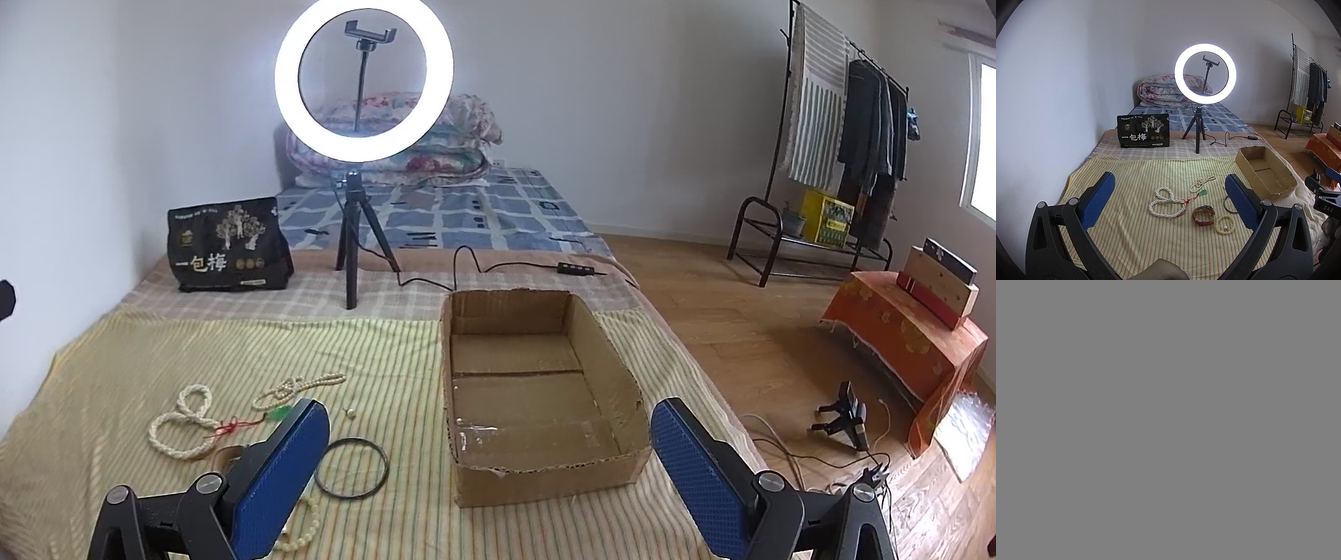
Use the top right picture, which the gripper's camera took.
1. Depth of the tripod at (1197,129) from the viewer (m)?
around 0.586 m
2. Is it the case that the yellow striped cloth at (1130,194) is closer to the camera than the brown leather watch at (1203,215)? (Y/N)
N
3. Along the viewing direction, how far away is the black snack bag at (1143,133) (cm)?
around 58.7 cm
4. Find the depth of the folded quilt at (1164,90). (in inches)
around 48.9 in
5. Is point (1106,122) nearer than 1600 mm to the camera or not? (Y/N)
Y
